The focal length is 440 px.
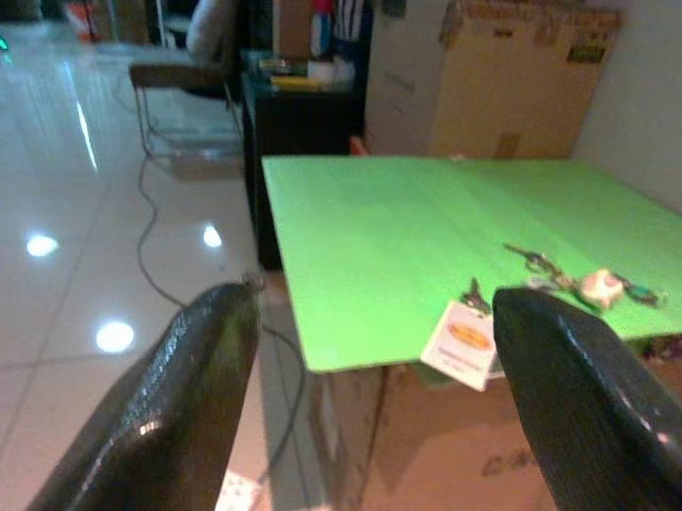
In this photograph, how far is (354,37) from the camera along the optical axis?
1.227 meters

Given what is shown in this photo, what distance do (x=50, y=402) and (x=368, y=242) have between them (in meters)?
0.810

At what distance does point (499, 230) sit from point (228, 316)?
1.712 ft

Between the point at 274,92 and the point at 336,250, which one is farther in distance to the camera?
the point at 274,92

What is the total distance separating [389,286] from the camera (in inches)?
16.66

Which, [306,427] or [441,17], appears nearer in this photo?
[441,17]

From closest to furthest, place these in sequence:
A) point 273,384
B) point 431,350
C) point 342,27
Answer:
1. point 431,350
2. point 273,384
3. point 342,27

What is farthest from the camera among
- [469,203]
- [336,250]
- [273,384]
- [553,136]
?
[273,384]

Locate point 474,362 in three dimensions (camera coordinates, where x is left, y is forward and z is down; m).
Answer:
(-0.102, 0.343, 0.083)

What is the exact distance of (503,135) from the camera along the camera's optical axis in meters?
0.791

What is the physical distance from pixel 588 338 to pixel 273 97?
40.41 inches

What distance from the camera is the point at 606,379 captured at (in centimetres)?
6.4

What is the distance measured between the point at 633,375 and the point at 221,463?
2.76 inches

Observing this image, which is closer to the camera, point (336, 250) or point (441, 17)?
point (336, 250)

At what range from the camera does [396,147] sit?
0.876 m

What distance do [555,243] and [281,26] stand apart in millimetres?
1127

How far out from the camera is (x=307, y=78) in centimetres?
108.4

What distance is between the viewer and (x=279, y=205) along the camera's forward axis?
551 mm

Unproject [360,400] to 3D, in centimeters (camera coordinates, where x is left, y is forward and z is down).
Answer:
(-1.7, 54.0, 17.9)

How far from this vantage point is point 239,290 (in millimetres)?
90

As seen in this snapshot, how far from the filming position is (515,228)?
0.559 metres

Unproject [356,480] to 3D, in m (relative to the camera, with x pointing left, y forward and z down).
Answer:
(-0.012, 0.590, 0.306)

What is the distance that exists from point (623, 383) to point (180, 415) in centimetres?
6.4
